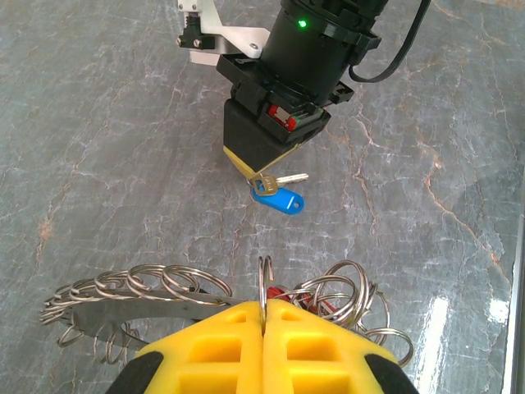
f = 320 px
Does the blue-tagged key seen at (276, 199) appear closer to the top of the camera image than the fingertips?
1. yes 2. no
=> 1
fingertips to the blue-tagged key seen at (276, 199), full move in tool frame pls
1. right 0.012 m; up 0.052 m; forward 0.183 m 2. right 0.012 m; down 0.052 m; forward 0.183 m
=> 2
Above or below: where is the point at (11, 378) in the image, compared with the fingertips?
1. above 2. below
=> 2
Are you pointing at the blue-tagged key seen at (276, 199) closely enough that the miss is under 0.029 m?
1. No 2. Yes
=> 1
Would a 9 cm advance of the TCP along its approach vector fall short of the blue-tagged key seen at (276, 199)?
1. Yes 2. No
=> 1
